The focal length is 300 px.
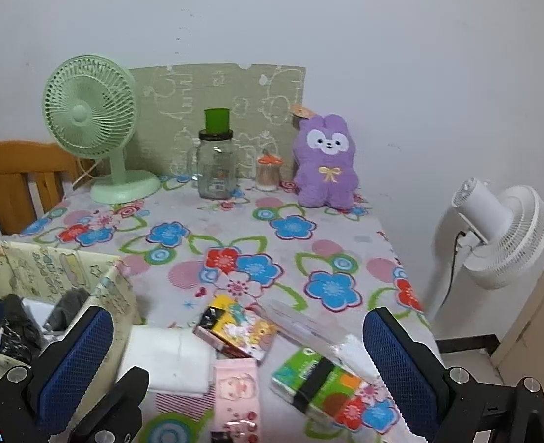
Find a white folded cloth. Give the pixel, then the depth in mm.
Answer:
(173, 358), 257 mm

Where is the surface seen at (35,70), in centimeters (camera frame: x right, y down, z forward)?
(-66.9, -44.9, 59.2)

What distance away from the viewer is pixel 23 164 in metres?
0.694

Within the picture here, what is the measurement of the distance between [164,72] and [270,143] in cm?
31.4

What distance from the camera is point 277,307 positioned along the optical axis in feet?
1.073

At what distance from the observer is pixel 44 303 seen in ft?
0.968

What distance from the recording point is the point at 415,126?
68.1 centimetres

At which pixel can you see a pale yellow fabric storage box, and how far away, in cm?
(114, 285), 24.7 cm

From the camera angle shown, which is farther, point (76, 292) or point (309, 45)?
point (309, 45)

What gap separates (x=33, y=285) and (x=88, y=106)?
338 mm

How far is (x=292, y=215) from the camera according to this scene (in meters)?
0.587

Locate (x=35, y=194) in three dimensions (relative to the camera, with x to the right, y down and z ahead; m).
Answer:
(-0.773, -0.091, 0.772)

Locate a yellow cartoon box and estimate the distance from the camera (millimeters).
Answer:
(239, 326), 289 millimeters

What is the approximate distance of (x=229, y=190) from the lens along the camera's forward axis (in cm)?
63.2

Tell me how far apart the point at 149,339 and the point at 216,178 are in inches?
15.74

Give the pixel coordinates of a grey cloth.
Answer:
(68, 306)

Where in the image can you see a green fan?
[97, 117]

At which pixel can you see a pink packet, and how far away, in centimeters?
(236,398), 23.2 centimeters

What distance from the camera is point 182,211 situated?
0.575 metres

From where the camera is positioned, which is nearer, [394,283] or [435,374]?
[435,374]

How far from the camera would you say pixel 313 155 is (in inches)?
24.24

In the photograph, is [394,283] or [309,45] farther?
[309,45]

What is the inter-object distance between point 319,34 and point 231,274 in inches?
21.90
